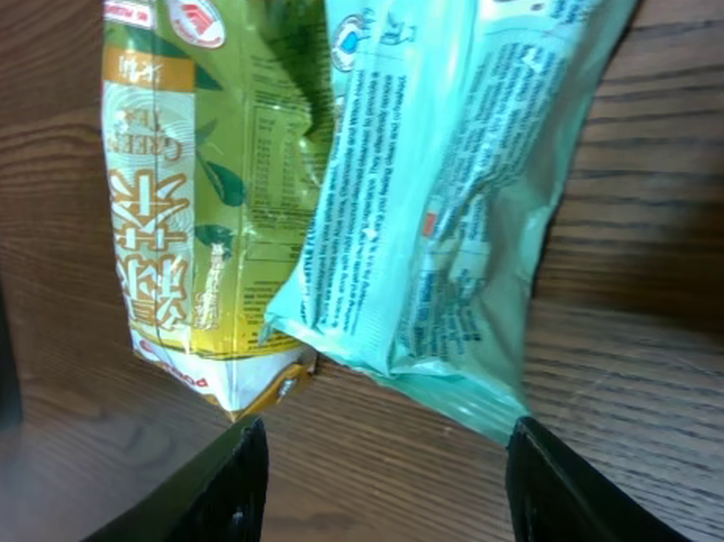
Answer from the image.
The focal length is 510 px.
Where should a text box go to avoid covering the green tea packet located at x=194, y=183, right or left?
right
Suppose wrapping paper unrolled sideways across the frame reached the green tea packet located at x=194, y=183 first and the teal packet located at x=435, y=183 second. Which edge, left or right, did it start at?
left
